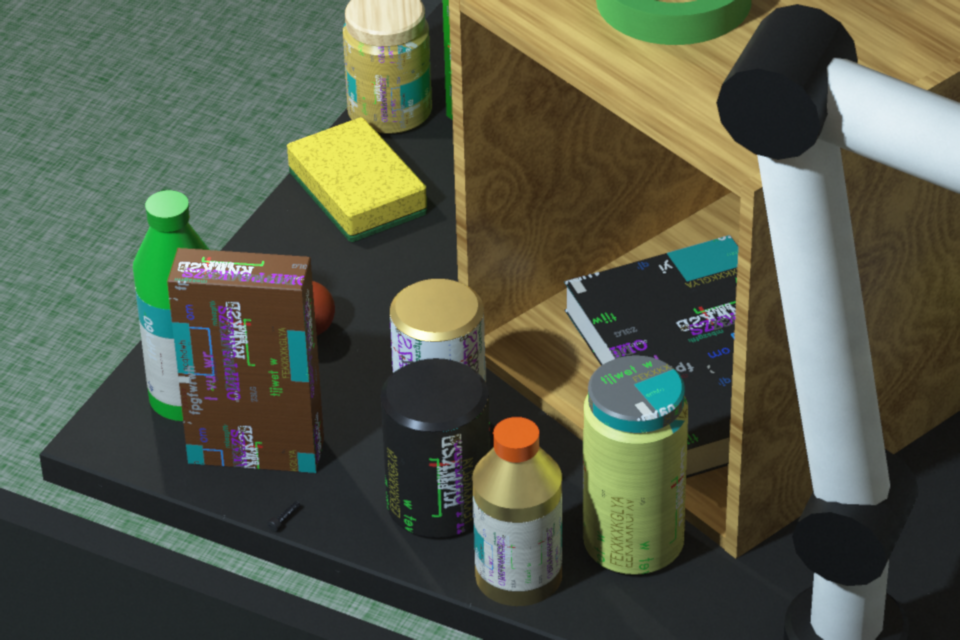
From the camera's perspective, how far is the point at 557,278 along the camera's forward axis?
231.6cm

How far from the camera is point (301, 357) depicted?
6.975 feet

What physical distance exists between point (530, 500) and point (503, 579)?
0.075m

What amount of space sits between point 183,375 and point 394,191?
31.4 centimetres

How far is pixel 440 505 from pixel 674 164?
0.376 m

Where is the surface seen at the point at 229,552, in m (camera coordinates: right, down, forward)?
(-0.269, 0.250, 3.288)

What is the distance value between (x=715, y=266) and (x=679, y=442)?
0.285m

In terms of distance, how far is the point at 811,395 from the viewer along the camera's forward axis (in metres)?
1.886

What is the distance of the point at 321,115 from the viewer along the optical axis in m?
3.868

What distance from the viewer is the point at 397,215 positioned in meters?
2.401

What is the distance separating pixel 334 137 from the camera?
2449mm

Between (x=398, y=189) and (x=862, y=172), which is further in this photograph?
(x=398, y=189)

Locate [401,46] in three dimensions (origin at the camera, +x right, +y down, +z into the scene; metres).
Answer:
(-0.063, -0.218, 2.440)

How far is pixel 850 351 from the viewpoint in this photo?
1.862 metres

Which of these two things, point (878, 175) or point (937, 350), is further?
point (937, 350)

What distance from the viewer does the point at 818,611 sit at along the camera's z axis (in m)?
2.009
